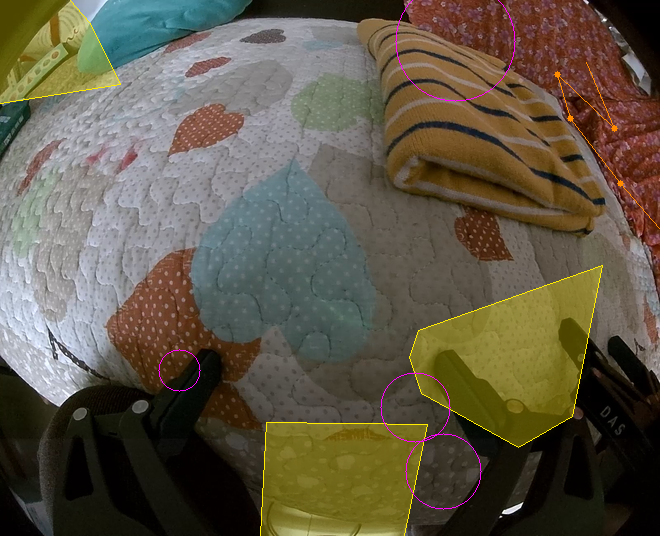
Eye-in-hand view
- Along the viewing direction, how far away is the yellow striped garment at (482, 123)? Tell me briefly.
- Approximately 0.101 m.
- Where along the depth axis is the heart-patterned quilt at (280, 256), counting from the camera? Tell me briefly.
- Roughly 0.114 m from the viewpoint.
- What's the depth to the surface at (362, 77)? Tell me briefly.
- Roughly 0.176 m from the viewpoint.
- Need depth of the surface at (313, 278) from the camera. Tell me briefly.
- Around 0.111 m.
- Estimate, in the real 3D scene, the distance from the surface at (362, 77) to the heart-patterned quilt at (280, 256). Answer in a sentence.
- My estimate is 0.184 m.
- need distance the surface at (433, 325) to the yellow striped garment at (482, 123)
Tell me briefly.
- Straight line: 0.111 m.
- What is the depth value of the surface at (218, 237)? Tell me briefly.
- Looks like 0.115 m.
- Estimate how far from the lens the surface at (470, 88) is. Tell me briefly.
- About 0.112 m.
